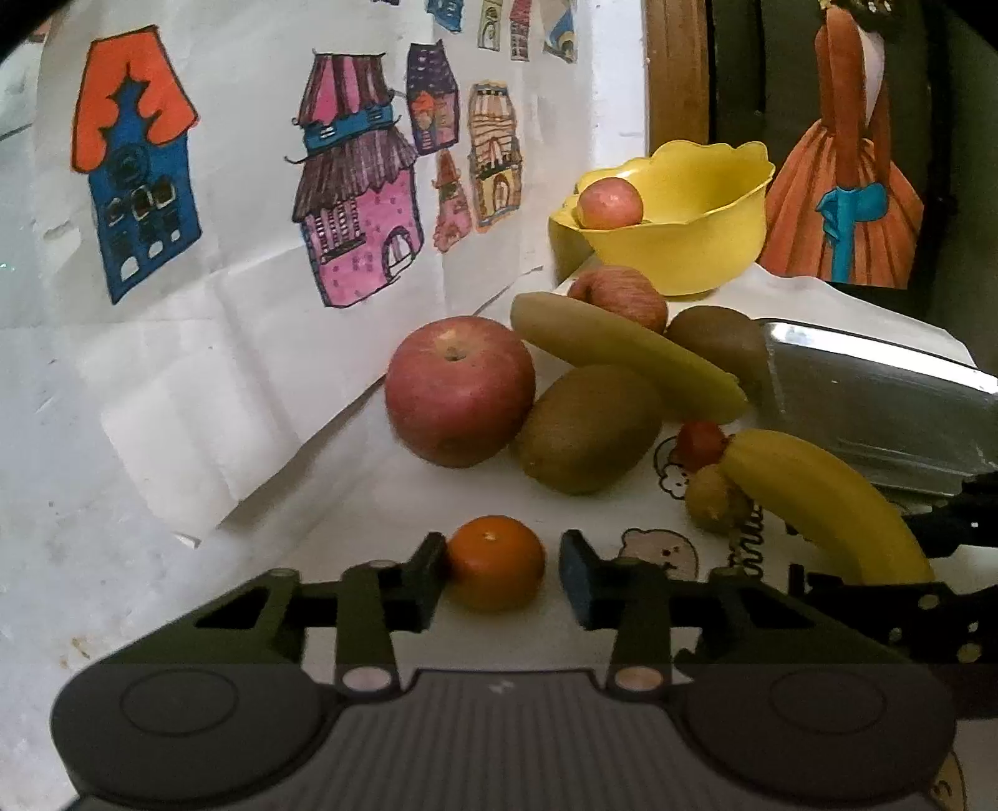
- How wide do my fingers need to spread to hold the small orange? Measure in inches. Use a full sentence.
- In reality, the small orange is 1.2 in wide.
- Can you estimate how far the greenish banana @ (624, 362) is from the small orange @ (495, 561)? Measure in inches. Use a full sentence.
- The distance from the small orange to the greenish banana is 4.8 in.
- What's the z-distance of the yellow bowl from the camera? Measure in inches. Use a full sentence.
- Relative to the camera, the yellow bowl sits at a depth of 12.8 in.
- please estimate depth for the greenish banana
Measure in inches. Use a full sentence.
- The estimated depth of the greenish banana from the camera is 8.4 in.
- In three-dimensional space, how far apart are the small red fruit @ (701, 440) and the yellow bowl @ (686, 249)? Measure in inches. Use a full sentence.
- The small red fruit and the yellow bowl are 8.0 in apart.
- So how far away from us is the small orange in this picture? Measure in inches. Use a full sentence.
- Relative to the camera, the small orange sits at a depth of 5.2 in.
